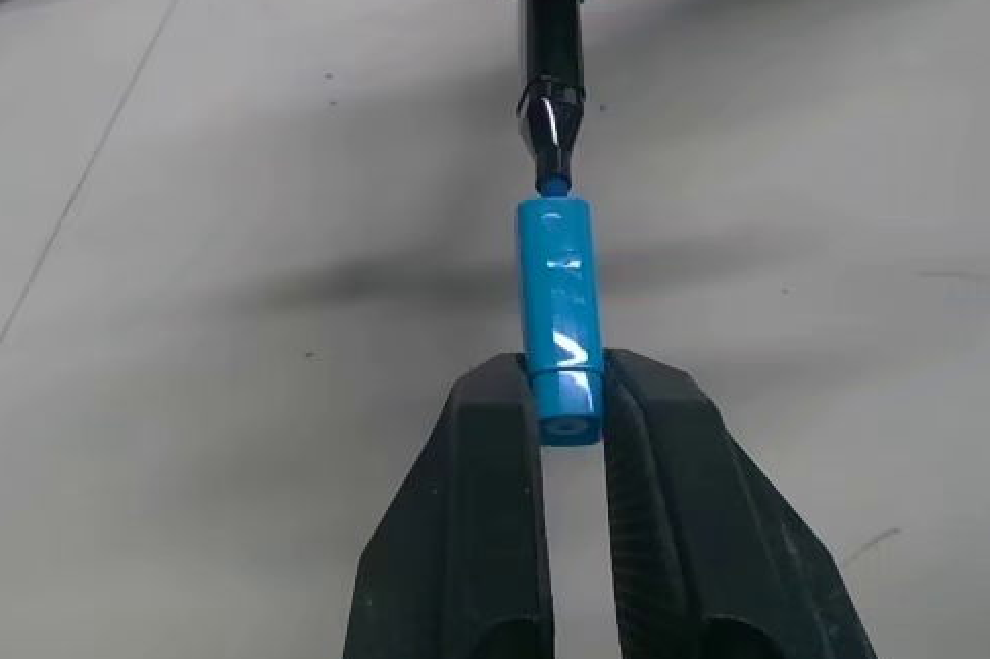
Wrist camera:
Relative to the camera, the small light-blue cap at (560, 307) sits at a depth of 104 mm.
